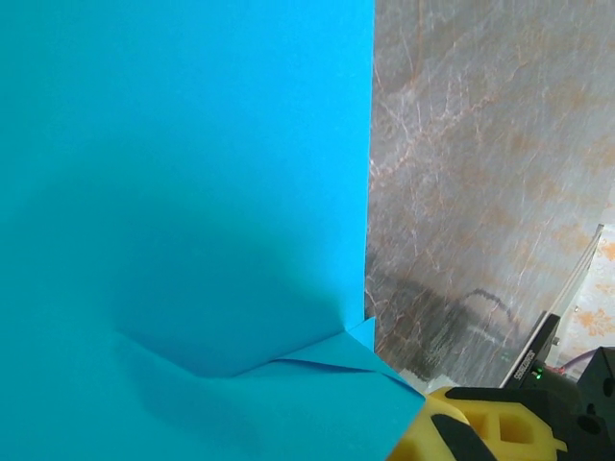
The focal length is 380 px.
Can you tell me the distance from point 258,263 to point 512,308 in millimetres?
253

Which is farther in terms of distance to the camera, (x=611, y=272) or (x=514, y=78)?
(x=611, y=272)

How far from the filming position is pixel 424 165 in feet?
0.353

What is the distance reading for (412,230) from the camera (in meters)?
0.115

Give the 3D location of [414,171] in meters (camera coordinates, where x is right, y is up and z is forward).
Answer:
(0.031, 0.017, 0.105)

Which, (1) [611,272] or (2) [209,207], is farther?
(1) [611,272]

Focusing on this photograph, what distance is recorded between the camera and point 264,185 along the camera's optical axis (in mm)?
68

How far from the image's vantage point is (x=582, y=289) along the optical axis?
61.0cm

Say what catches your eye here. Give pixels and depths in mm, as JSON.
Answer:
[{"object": "paper", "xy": [182, 191], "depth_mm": 57}]

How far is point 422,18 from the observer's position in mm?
85

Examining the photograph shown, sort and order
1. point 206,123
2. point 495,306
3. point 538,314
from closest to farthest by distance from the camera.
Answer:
point 206,123, point 495,306, point 538,314

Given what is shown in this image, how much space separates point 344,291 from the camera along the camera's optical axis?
0.097 m

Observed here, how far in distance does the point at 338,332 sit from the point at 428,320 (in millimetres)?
64

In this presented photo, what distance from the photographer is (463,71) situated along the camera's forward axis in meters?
0.107

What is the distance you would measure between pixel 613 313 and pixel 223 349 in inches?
29.02

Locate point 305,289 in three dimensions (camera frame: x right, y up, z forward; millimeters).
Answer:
(0, -13, 85)

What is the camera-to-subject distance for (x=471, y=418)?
0.133m
